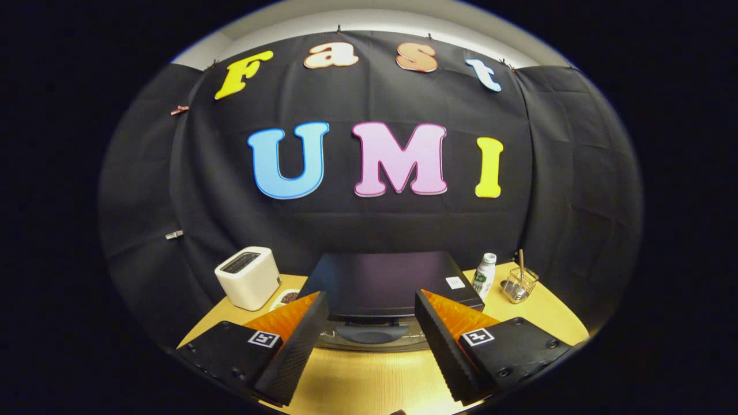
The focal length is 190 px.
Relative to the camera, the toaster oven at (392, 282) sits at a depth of 34.4 cm.
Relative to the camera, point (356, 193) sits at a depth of 67.4 cm.
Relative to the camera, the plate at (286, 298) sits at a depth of 52.1 cm.
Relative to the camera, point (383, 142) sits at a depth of 63.3 cm.
